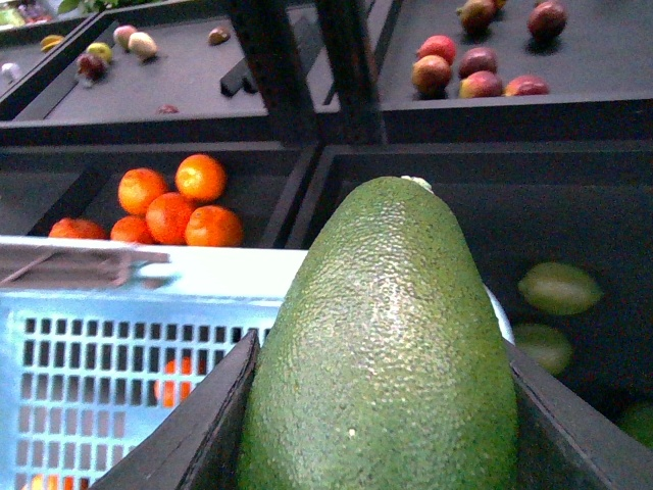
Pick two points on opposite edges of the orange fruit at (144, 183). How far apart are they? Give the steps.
Physical span ≈ 9.4 cm
Opposite edges: (123, 206), (156, 171)
Span in the image = √((156 − 123)² + (206 − 171)²) = 48 px
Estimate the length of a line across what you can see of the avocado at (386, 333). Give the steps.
Physical span ≈ 4.4 cm
Opposite edges: (269, 333), (499, 333)
Span in the image = 499 − 269 = 230 px
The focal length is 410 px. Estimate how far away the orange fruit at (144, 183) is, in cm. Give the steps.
Distance from the camera = focal length × physical span ÷ span in the image = 410 × 9.4 ÷ 48 = 80.3 cm
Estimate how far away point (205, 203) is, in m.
0.797
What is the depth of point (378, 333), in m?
0.068
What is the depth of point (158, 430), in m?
0.064
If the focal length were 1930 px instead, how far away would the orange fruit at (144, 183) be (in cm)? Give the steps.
Distance from the camera = focal length × physical span ÷ span in the image = 1930 × 9.4 ÷ 48 = 378.0 cm
